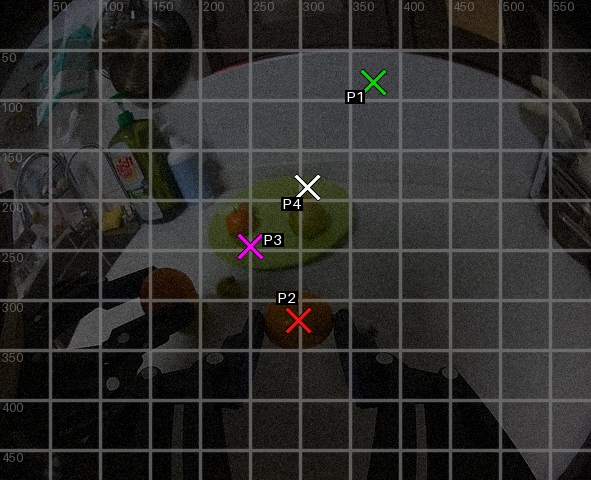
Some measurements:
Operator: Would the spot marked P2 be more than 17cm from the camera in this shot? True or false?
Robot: False
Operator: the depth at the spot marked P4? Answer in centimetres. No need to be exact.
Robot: 39
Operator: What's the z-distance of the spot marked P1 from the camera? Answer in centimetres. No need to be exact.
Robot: 28
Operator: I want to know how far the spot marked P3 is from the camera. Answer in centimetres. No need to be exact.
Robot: 31
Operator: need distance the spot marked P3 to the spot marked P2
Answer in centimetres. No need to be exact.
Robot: 22
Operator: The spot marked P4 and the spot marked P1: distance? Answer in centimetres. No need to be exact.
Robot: 22
